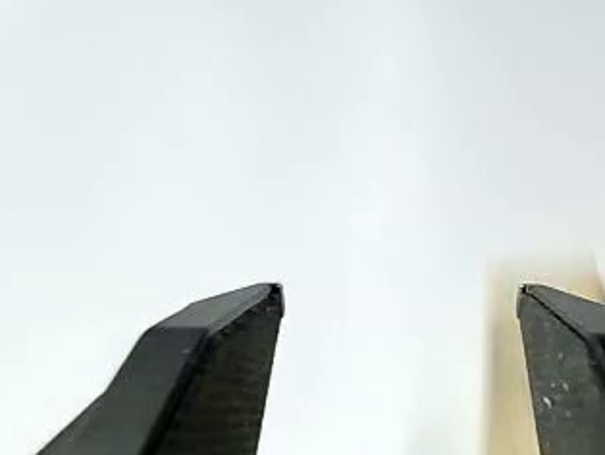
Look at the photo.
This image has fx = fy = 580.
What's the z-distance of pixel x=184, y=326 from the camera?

8.0 centimetres

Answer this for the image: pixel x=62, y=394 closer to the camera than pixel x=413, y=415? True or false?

False

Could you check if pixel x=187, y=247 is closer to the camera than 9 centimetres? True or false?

False

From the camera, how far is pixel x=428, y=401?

13.6 centimetres

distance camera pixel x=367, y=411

14.0 centimetres

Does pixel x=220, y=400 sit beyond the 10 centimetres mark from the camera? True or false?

False

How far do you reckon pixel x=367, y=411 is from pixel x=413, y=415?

1.2 centimetres

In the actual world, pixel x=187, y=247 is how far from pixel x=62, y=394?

5.6 centimetres

